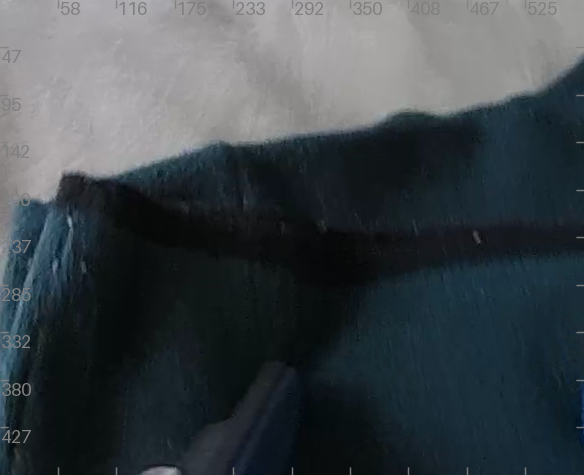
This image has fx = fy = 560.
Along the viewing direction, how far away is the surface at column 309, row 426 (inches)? 4.9 inches
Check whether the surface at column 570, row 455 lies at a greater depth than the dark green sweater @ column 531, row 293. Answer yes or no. No
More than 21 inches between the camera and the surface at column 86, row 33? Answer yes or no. No
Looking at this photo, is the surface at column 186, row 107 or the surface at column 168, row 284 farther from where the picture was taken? The surface at column 186, row 107
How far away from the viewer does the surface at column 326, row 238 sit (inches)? 6.2 inches
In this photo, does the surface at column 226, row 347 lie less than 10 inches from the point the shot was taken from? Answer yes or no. Yes
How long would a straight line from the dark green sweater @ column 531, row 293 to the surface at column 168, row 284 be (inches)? 3.9 inches
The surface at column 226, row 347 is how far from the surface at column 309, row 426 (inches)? 1.1 inches
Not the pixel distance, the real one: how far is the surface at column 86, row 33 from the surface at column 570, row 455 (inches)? 9.9 inches
